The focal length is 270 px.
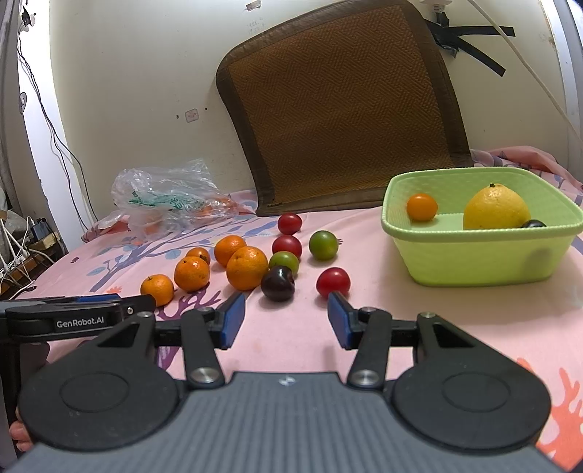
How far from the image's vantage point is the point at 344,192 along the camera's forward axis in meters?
0.416

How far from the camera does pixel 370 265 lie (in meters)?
0.235

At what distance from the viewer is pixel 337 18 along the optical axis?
329 millimetres

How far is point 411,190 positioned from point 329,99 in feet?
0.704

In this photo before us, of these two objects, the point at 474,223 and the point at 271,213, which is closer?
the point at 474,223

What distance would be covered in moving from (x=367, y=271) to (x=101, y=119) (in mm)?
784

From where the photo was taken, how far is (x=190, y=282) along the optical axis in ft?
0.852

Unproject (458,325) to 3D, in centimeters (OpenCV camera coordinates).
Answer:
(11.2, 6.0, 14.1)

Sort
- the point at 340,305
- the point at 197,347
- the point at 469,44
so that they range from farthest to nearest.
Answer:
the point at 469,44, the point at 340,305, the point at 197,347

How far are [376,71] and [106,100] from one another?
2.199ft

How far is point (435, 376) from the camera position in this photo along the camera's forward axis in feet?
0.168

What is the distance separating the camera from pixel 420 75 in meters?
0.329

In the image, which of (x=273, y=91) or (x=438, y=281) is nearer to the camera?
(x=438, y=281)

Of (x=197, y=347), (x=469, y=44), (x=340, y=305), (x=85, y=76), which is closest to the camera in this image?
(x=197, y=347)

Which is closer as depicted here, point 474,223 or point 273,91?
point 474,223

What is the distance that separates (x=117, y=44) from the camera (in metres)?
0.472

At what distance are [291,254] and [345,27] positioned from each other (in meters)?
0.368

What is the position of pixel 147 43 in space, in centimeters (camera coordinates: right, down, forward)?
(-31.6, -43.8, 45.5)

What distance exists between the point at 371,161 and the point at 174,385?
43.1 cm

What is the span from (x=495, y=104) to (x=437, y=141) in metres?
0.140

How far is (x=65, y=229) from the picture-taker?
694 millimetres

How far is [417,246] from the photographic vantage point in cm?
16.2

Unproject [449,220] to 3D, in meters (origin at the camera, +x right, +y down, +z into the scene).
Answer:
(0.185, -0.014, 0.264)
